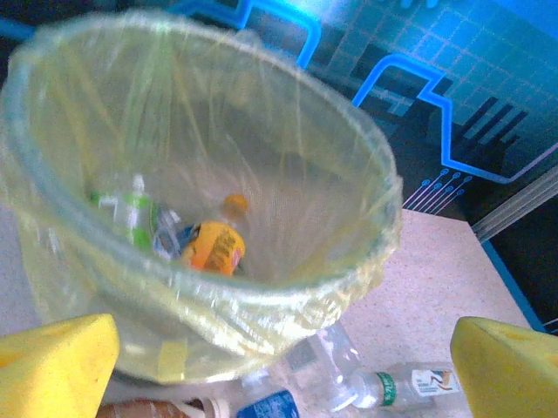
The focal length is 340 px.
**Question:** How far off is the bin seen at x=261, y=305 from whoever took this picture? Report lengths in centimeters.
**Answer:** 16.1 cm

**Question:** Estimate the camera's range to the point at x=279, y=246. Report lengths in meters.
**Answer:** 0.404 m

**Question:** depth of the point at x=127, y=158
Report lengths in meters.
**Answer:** 0.355 m

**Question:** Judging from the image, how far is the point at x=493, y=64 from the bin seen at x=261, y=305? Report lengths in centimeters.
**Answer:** 57.6 cm

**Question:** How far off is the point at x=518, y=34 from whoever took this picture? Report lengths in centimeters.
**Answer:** 49.7 cm

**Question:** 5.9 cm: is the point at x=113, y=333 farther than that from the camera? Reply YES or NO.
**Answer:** YES

